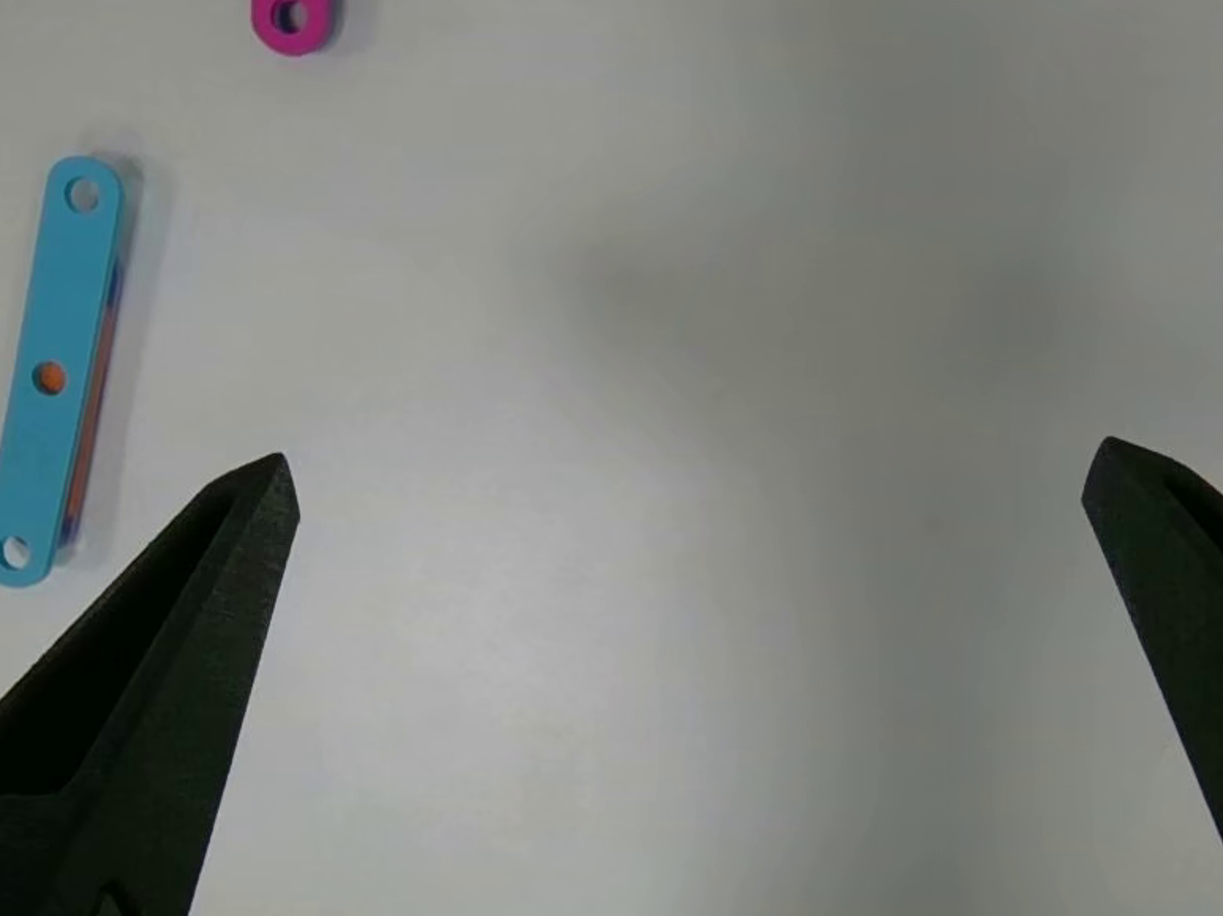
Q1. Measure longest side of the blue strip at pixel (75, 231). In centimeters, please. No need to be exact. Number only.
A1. 12

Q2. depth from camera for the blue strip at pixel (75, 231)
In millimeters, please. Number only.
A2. 274

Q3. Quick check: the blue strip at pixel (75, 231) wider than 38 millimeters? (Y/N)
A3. N

